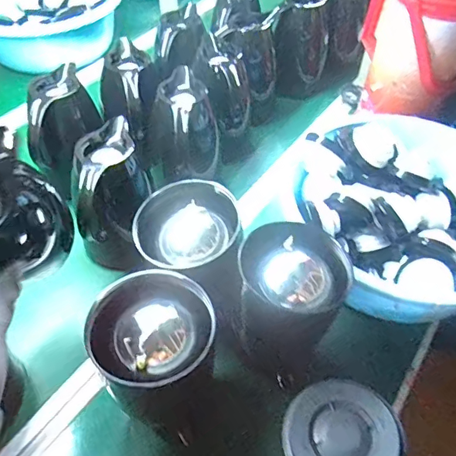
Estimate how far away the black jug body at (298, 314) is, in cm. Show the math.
Edge pixels: (288, 222), (288, 387)
Physical span: about 21.0 cm
Span in the image = 387 - 222 = 165 px
Focal length: about 460 px
Depth = focal length * physical span / span in the image = 460 * 21.0 / 165 = 58.5 cm
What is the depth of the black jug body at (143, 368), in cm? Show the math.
Edge pixels: (168, 270), (168, 441)
Physical span: about 19.8 cm
Span in the image = 441 - 270 = 171 px
Depth = focal length * physical span / span in the image = 460 * 19.8 / 171 = 53.3 cm
